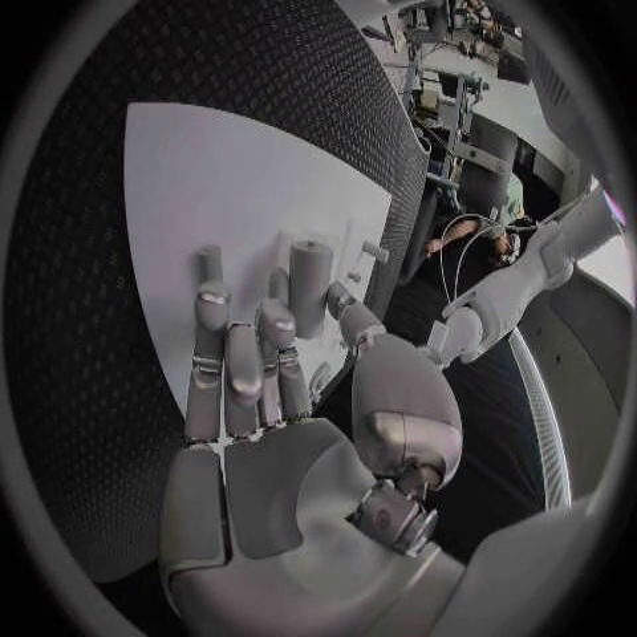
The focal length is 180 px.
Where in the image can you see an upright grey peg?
(308, 282)

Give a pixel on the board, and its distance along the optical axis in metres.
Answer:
[201, 186], 0.081 metres

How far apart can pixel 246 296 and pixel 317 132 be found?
13.4 centimetres

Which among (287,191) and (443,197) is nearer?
(287,191)

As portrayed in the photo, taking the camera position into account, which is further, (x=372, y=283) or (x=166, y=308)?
(x=372, y=283)

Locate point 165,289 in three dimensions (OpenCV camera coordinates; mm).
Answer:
(-91, -14, 87)

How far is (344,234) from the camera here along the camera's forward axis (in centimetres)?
21.5

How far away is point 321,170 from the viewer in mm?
146

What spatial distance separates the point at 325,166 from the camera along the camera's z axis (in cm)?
14.7

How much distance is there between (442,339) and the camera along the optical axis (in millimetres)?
294

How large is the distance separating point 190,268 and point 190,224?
0.022m

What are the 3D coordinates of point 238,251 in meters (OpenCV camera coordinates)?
(-0.055, -0.038, 0.119)

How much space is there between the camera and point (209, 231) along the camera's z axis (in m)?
0.097

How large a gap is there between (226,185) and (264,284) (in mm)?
75

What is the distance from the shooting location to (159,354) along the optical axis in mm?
95

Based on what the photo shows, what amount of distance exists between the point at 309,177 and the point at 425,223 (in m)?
1.440

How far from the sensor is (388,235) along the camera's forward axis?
378 mm

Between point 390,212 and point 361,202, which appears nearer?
point 361,202

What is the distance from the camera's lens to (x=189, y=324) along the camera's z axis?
0.108 meters
